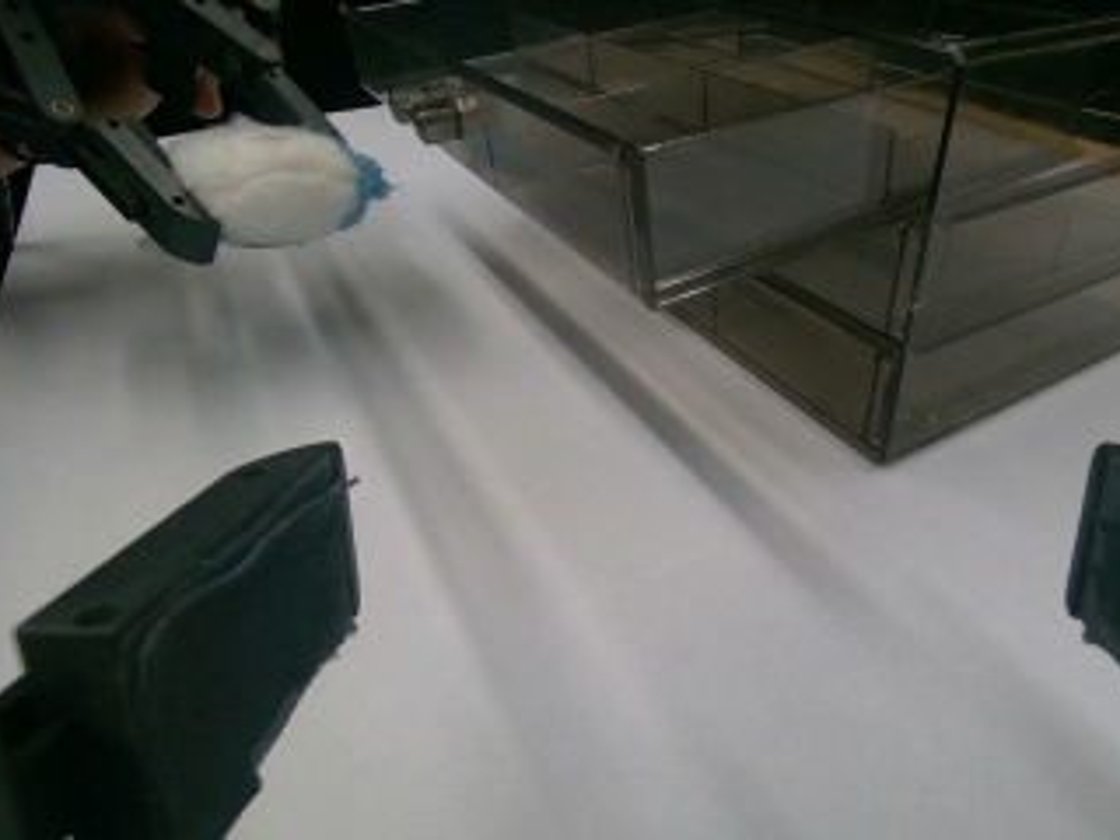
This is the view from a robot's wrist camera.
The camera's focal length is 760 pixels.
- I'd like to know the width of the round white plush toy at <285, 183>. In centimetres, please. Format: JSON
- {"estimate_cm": 3.3}
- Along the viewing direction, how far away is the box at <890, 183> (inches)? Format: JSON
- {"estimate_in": 6.8}
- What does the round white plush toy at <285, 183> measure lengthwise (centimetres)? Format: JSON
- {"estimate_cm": 4.7}
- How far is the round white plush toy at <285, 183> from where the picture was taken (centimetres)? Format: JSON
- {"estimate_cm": 20.9}
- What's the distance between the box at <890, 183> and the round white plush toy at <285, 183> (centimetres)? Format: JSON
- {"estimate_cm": 15.9}
